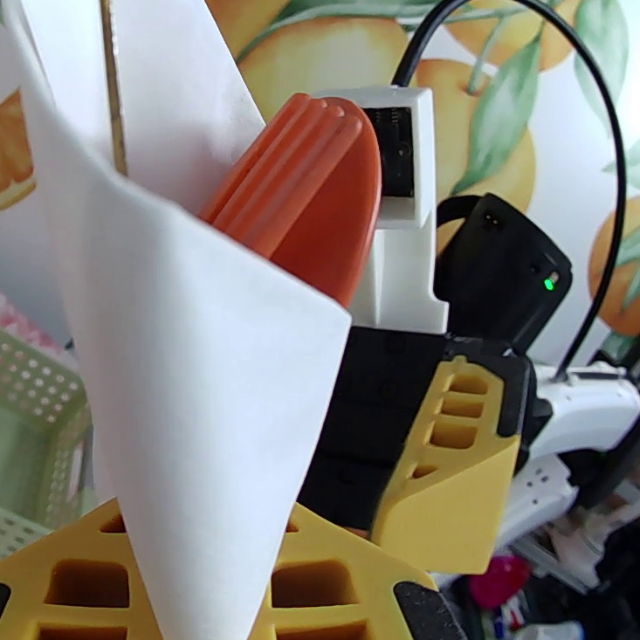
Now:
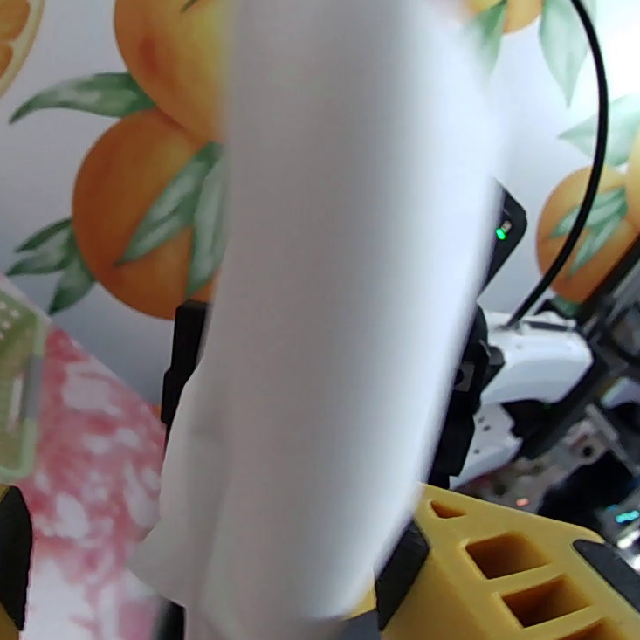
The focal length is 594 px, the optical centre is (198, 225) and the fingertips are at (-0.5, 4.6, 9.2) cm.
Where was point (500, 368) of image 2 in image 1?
[548, 419]
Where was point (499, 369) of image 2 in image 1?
[548, 420]
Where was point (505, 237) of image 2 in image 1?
[554, 287]
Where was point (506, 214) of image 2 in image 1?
[552, 263]
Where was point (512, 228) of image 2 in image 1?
[560, 277]
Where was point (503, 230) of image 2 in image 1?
[551, 280]
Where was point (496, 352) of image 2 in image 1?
[544, 404]
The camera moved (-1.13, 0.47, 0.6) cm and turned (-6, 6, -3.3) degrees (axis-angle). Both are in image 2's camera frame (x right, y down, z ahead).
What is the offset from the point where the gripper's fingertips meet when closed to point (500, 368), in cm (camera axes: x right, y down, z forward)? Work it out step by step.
Match in image 1: (548, 419)
Lens distortion: too large to triangulate
Estimated depth: about 28.9 cm
Right of the camera: about 16.8 cm
Down from the camera: about 7.9 cm
From the fingertips = (right, down, depth) - fingertips = (16.8, 7.9, 28.9) - (-0.5, 4.6, 9.2) = (17.3, 3.3, 19.7) cm
Between the fingers? no
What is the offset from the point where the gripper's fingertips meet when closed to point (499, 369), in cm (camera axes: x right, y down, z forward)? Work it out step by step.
Match in image 1: (548, 420)
Lens distortion: too large to triangulate
Estimated depth: about 28.9 cm
Right of the camera: about 16.7 cm
Down from the camera: about 8.0 cm
From the fingertips = (right, down, depth) - fingertips = (16.7, 8.0, 28.9) - (-0.5, 4.6, 9.2) = (17.2, 3.4, 19.7) cm
Between the fingers? no
